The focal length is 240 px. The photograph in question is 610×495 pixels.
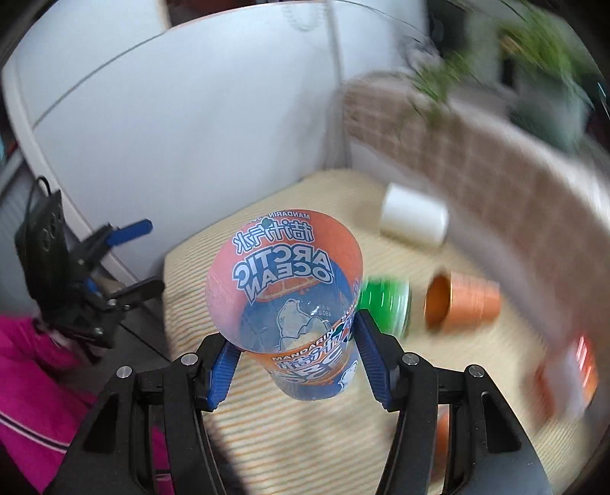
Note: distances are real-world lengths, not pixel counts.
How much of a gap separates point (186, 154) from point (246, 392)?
15.78 inches

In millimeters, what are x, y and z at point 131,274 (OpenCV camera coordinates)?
(-407, 52, 455)

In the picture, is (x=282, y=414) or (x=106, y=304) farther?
(x=282, y=414)

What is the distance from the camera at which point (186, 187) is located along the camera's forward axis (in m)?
0.42

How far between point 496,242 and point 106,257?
711 millimetres

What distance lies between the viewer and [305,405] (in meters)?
0.21

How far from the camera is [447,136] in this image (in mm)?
250

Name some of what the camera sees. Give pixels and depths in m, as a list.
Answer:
- striped mat (290, 438): 0.185 m
- Arctic Ocean cup (290, 289): 0.123 m

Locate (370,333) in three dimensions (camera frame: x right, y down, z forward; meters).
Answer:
(0.029, 0.034, 0.091)

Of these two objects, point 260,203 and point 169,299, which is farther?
point 260,203

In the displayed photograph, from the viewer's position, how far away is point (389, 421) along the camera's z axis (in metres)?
0.18

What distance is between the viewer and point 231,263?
0.363 feet

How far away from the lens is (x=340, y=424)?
18.9 centimetres

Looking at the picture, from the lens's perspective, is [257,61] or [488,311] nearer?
[488,311]

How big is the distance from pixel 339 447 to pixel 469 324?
182 millimetres

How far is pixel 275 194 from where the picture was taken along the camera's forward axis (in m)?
0.45

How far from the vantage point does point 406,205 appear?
286 mm

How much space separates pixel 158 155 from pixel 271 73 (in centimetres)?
25.5
